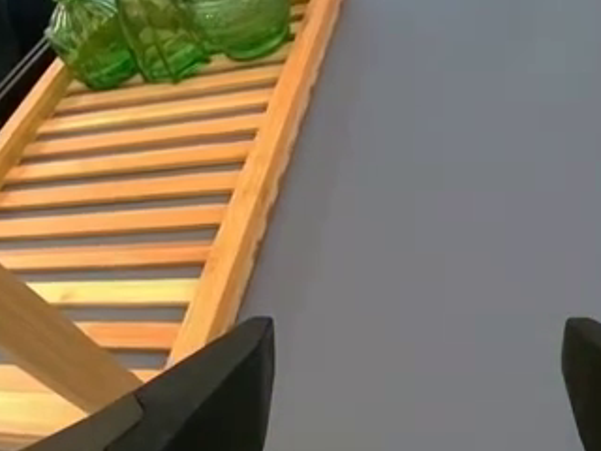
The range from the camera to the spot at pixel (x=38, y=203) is 0.432 metres.
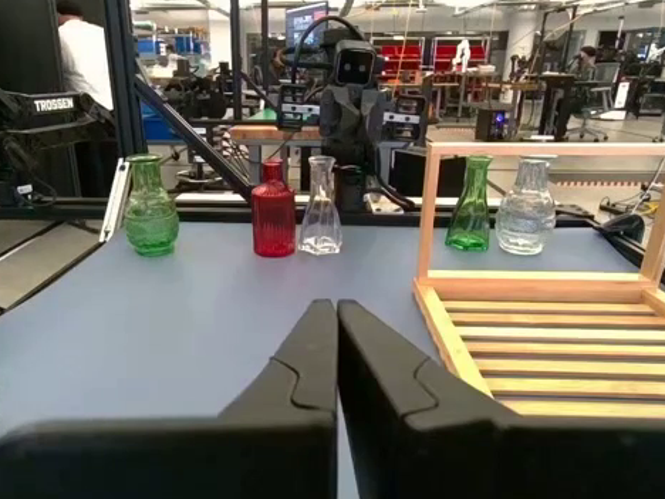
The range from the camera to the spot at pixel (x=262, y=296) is 0.508 metres.
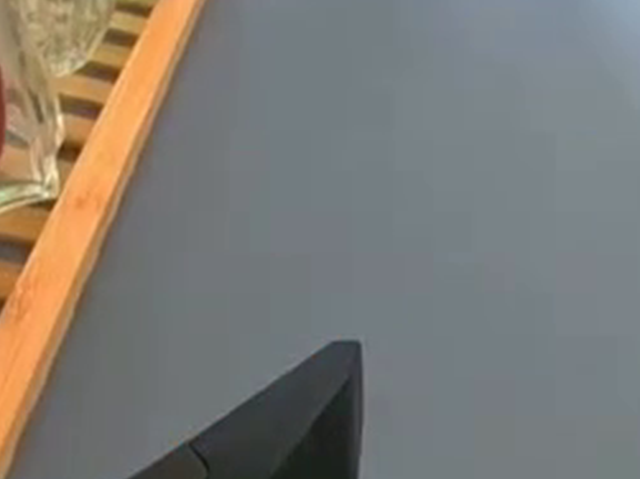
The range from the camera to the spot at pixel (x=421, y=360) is 0.312 metres.
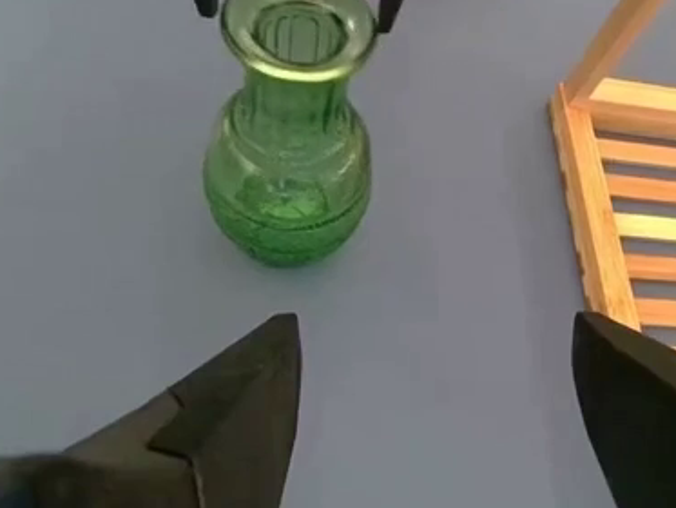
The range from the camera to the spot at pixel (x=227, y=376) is 0.079 metres.
